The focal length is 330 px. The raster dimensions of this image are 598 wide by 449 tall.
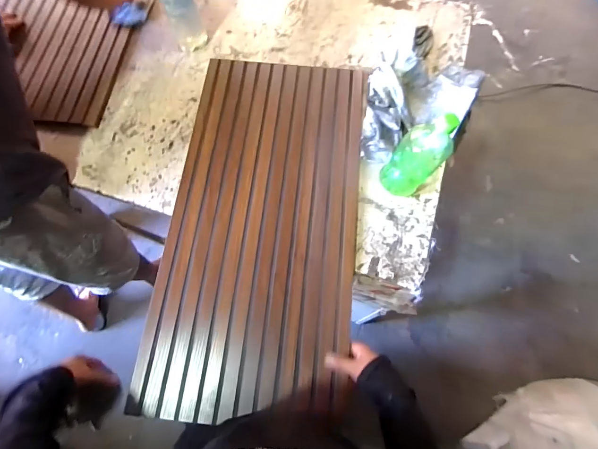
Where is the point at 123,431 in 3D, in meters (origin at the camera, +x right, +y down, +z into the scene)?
(-0.667, 0.787, 1.245)

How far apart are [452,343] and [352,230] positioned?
3.609ft

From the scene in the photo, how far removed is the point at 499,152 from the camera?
5.473 feet

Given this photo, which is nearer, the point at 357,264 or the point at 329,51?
the point at 357,264

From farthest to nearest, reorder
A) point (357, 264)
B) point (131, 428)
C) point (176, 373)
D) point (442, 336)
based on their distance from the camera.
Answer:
point (442, 336) > point (131, 428) > point (357, 264) > point (176, 373)

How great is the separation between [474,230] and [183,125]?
4.368 feet

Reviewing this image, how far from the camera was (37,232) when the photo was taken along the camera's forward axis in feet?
2.182

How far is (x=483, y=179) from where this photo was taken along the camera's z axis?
1678mm

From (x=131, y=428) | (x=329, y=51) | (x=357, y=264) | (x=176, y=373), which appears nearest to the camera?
(x=176, y=373)

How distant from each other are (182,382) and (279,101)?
60.8 cm

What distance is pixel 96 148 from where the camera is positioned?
2.387 feet

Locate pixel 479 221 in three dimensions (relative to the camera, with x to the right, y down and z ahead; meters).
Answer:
(0.833, -0.014, 1.511)

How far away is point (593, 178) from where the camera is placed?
145.7cm

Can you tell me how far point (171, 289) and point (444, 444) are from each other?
4.566ft

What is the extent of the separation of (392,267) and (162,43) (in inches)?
30.06

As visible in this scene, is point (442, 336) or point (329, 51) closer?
point (329, 51)

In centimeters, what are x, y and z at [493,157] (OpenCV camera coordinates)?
(99.4, -34.4, 167.5)

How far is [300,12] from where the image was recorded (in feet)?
2.834

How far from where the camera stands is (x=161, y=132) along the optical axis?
742 millimetres

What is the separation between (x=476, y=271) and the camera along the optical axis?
148.2 cm

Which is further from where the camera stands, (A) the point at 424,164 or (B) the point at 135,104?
(B) the point at 135,104

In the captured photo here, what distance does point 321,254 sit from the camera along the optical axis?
2.094ft

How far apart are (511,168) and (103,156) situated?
175.9 cm
